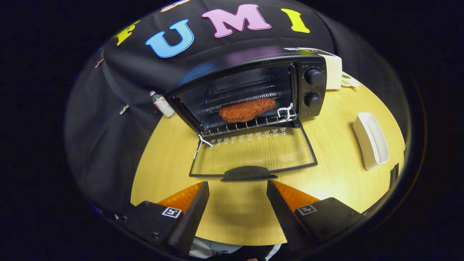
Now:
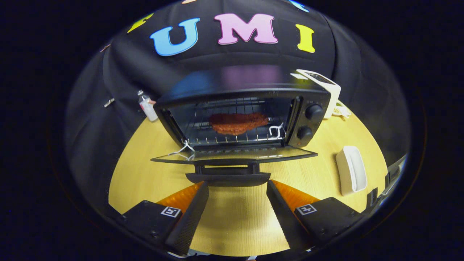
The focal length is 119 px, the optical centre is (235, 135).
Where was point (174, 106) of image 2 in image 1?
[182, 92]
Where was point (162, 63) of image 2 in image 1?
[166, 64]
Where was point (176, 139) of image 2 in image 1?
[192, 126]
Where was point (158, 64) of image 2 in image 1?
[163, 66]
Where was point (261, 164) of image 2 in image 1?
[276, 138]
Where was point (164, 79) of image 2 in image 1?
[172, 78]
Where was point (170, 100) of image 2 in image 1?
[177, 87]
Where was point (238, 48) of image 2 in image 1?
[235, 38]
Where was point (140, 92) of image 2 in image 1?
[152, 92]
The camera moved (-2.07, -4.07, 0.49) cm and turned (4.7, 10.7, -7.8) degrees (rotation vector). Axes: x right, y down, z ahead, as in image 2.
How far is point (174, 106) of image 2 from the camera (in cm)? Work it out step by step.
In image 1: (182, 92)
Lens distortion: too large to triangulate
Depth by eye ≈ 18.8 cm
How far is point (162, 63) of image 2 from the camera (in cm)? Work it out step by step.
In image 1: (166, 64)
Lens distortion: too large to triangulate
Depth by eye ≈ 49.8 cm
